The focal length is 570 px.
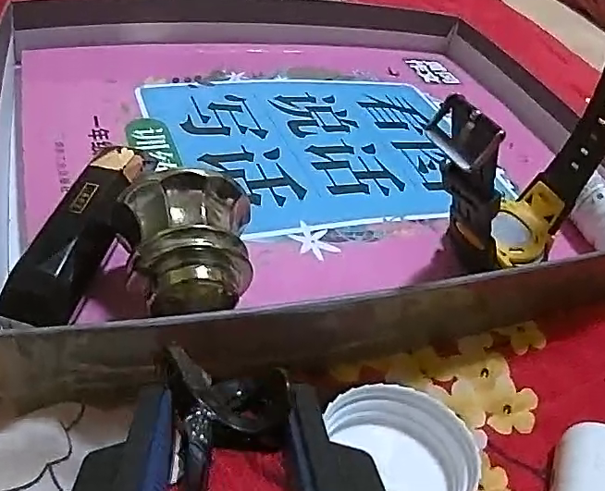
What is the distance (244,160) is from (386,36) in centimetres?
18.5

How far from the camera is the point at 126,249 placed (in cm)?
17.0

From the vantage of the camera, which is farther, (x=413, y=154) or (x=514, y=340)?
(x=413, y=154)

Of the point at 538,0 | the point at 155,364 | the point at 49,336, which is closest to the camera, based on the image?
the point at 49,336

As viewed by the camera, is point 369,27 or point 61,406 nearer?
point 61,406

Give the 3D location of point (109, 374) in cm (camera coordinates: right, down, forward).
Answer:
(-5.1, 3.5, 14.3)

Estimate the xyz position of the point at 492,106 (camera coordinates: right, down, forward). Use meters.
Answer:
(0.123, -0.088, 0.343)

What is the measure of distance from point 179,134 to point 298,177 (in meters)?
0.057

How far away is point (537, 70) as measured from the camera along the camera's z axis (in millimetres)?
452

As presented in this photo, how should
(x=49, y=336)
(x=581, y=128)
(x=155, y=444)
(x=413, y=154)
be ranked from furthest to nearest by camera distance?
1. (x=413, y=154)
2. (x=581, y=128)
3. (x=49, y=336)
4. (x=155, y=444)

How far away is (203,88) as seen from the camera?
0.919 ft

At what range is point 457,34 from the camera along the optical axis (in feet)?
1.253

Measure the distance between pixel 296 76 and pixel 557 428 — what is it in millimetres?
225

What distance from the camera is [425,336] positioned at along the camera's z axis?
0.630 ft

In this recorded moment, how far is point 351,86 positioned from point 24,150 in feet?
0.602

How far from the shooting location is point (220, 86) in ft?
0.935

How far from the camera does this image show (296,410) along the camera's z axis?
0.107 m

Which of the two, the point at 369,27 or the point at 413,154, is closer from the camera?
the point at 413,154

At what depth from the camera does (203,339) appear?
146mm

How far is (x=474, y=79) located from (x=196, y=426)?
0.326 m

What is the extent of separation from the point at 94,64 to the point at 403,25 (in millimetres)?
211

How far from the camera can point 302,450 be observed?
95 millimetres

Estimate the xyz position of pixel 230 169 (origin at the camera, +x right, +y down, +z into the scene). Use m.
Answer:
(-0.030, -0.032, 0.235)
